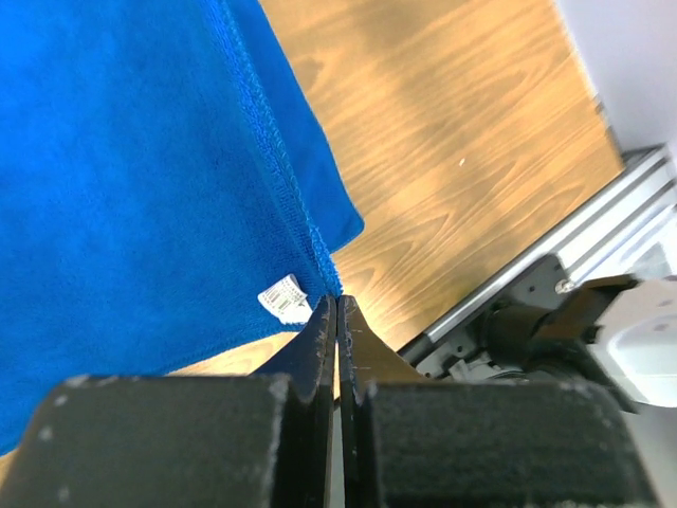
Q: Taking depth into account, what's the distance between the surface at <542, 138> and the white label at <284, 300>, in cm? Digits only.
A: 31.5
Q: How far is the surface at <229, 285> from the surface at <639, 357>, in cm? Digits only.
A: 26.8
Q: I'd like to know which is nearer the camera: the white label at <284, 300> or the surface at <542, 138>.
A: white label at <284, 300>
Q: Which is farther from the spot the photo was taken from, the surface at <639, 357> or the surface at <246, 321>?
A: surface at <246, 321>
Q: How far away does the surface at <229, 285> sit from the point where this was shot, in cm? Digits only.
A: 30.2
